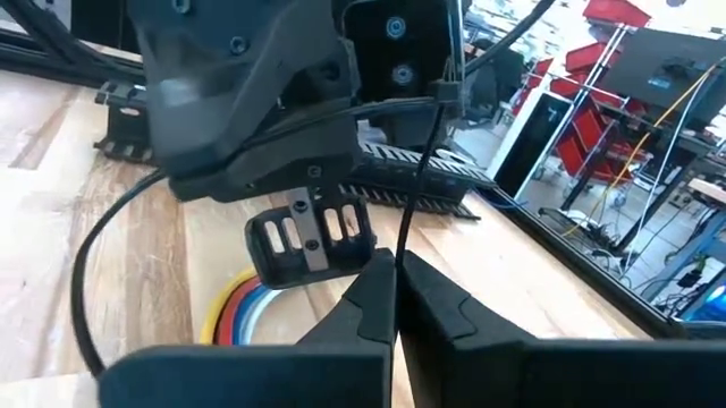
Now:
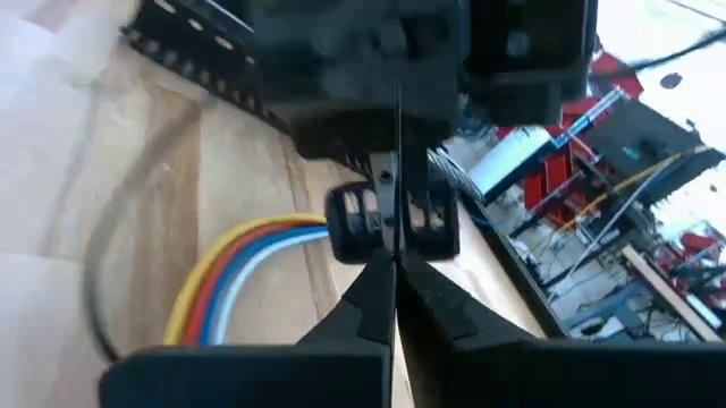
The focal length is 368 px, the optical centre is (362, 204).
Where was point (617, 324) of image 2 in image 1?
[718, 264]
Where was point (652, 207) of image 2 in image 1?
[709, 128]
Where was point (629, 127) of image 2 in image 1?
[646, 58]
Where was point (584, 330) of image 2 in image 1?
[682, 282]
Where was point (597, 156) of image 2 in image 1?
[625, 99]
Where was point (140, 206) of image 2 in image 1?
[127, 302]
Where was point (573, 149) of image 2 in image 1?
[596, 100]
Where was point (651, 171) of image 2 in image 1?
[689, 93]
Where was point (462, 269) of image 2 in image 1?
[493, 261]
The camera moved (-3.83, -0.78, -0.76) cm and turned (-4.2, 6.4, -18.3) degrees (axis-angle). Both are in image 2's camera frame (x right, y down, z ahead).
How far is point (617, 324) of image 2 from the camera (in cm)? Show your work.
Same point in image 1: (718, 264)
Lens distortion: small
Without the rotation = (718, 264) rotated by (4.2, -6.4, 18.3) degrees = (613, 324)
Shift in x = 613 − 617 = -4 px, too small to triangulate
Estimated depth ≈ 256.4 cm
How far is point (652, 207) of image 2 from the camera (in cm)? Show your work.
Same point in image 1: (709, 128)
Lens distortion: small
Without the rotation = (709, 128) rotated by (4.2, -6.4, 18.3) degrees = (650, 206)
Shift in x = 650 − 652 = -2 px, too small to triangulate
Estimated depth ≈ 266.2 cm
